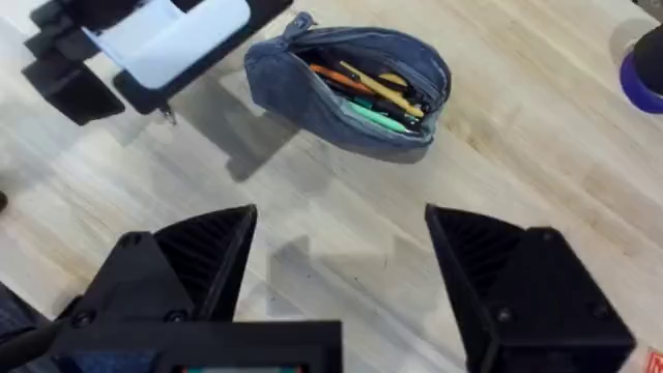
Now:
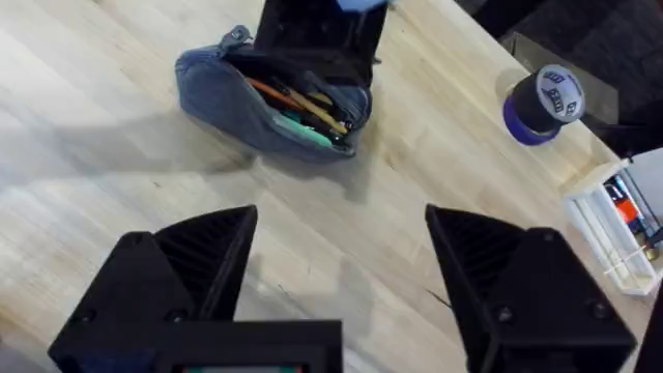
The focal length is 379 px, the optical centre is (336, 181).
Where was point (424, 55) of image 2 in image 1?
[515, 16]
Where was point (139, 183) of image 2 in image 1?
[218, 179]
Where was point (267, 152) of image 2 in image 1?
[338, 143]
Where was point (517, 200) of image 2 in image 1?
[637, 182]
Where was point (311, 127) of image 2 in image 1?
[384, 113]
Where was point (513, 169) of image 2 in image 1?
[632, 144]
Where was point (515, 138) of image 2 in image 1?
[636, 106]
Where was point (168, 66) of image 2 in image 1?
[239, 61]
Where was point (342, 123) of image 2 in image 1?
[418, 106]
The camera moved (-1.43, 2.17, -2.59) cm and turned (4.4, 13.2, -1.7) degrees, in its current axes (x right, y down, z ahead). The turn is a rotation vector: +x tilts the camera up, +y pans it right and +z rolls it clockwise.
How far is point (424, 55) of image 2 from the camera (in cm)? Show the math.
In image 1: (515, 16)
Lens distortion: small
With the camera's turn undone = (515, 16) rotated by (-4.4, -13.2, 1.7) degrees = (418, 64)
Disparity in y = 64 - 55 = 9 px, too small to triangulate
Estimated depth ≈ 59.1 cm
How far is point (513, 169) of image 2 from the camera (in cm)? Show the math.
In image 1: (632, 144)
Lens distortion: small
With the camera's turn undone = (632, 144) rotated by (-4.4, -13.2, 1.7) degrees = (511, 183)
Disparity in y = 183 - 169 = 14 px
Pixels from centre = 183 - 181 = 2 px
Depth = (focal length * move down - pixels from centre * move ahead) / disparity = (379 * 2.17 - 2 * (-2.59)) / 14 = (822.43 - (-5.18)) / 14 = 827.61 / 14 = 59.1 cm
